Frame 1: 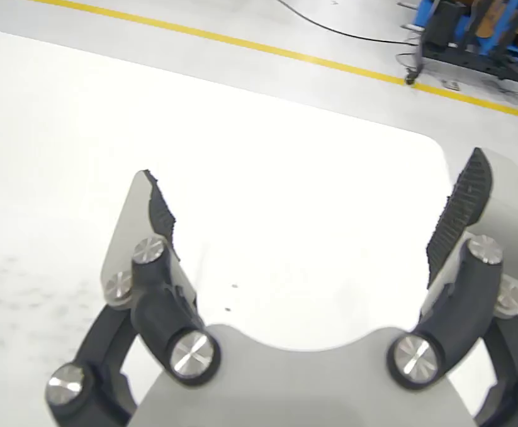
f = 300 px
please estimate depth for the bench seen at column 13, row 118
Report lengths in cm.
approx. 35.3 centimeters
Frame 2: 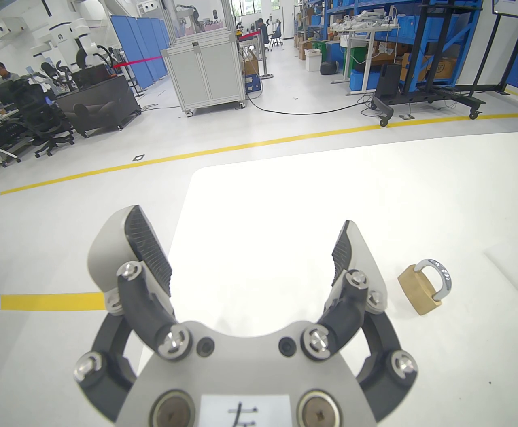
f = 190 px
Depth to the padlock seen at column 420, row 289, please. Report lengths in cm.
approx. 20.1 centimeters
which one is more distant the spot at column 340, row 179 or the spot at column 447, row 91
the spot at column 447, row 91
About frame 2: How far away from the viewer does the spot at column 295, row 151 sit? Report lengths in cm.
approx. 172.3 centimeters
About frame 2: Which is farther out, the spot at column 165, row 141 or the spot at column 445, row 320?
the spot at column 165, row 141
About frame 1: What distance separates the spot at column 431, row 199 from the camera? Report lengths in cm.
approx. 33.5 centimeters
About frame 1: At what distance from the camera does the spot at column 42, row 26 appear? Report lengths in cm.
approx. 170.7 centimeters
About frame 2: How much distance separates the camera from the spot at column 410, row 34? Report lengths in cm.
approx. 186.7 centimeters
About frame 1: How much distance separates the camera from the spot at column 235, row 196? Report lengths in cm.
approx. 31.5 centimeters
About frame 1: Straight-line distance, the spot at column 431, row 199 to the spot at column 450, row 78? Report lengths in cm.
approx. 207.4 centimeters
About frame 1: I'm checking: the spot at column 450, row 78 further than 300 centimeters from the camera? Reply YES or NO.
NO
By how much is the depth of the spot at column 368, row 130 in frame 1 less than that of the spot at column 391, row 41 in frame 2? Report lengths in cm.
174.5 centimeters
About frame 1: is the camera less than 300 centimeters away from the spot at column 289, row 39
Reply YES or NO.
YES
